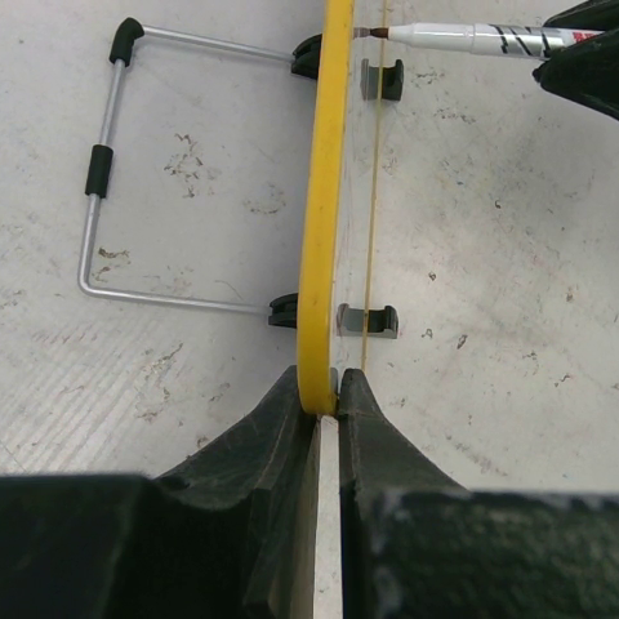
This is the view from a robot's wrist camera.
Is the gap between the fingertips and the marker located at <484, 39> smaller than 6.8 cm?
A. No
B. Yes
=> A
